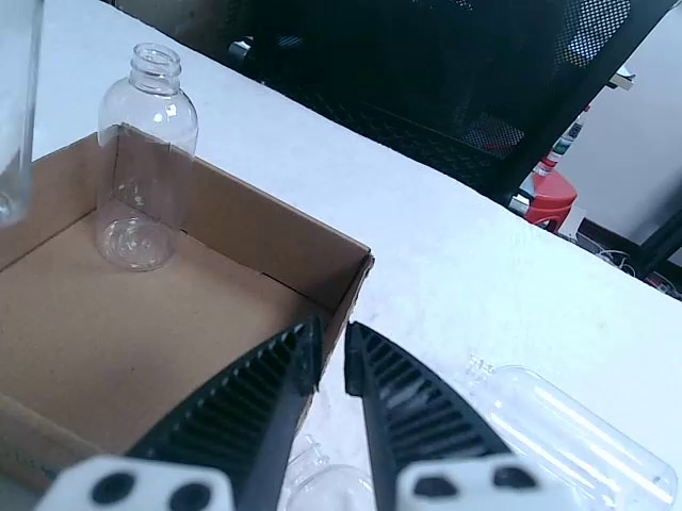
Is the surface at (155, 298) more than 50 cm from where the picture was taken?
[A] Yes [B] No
B
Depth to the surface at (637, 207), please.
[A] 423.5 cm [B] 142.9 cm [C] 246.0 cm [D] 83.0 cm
B
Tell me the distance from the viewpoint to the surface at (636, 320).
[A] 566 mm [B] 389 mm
B
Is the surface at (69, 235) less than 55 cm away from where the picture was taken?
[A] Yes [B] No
A
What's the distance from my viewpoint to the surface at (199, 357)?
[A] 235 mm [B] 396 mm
A
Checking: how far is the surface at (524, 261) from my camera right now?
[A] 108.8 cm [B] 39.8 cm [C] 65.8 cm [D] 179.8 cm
B
